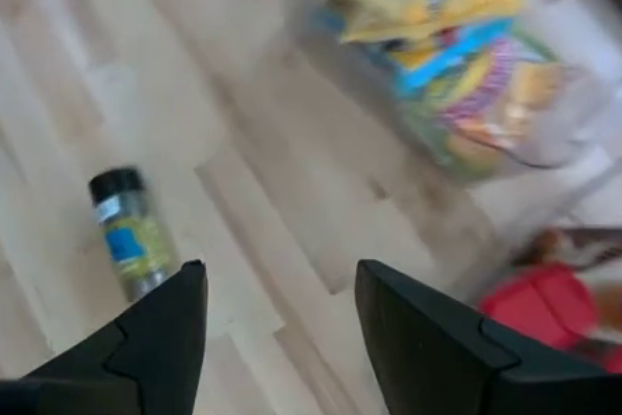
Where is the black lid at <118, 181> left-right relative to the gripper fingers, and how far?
left: 4.4in
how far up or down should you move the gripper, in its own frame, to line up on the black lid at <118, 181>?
down: 1.9in
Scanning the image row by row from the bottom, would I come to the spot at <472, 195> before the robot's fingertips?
no
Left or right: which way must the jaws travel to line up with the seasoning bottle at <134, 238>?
left
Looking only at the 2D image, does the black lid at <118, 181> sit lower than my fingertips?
no
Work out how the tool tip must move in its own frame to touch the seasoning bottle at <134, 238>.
left: 3.8in, down: 3.3in and forward: 8.6in
